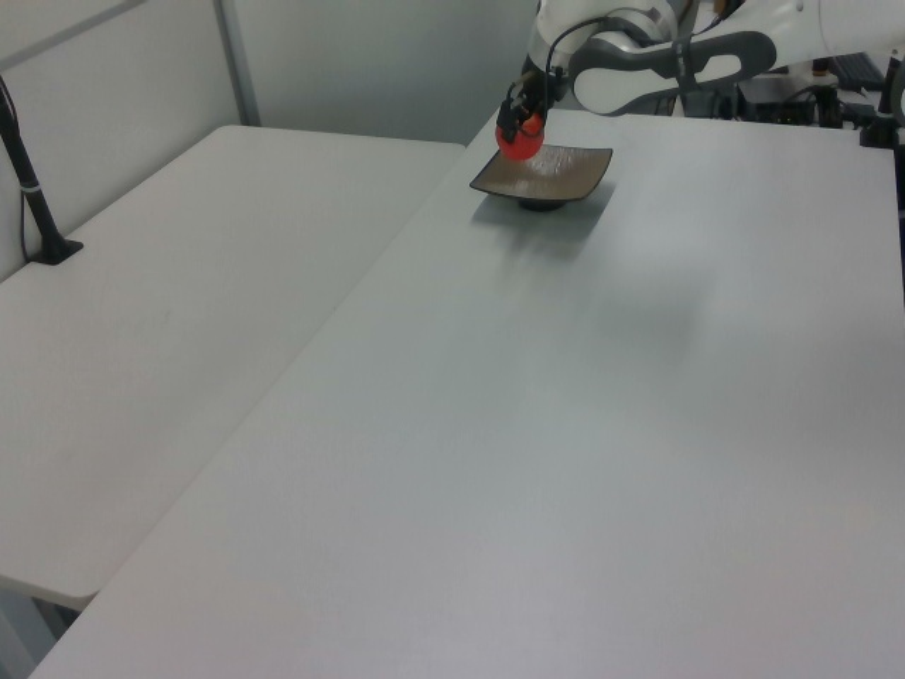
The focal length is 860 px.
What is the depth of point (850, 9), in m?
0.92
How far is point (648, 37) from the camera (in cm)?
109.8
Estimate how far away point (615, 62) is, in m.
1.06
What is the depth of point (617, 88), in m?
1.08
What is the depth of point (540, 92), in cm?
127.2
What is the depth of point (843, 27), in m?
0.94
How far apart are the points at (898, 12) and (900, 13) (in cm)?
0.2
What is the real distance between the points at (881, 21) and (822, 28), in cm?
6.0
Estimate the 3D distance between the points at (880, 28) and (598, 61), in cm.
31.4
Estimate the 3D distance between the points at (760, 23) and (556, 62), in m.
0.31
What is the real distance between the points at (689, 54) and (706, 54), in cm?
2.0
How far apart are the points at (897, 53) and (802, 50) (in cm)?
9.8
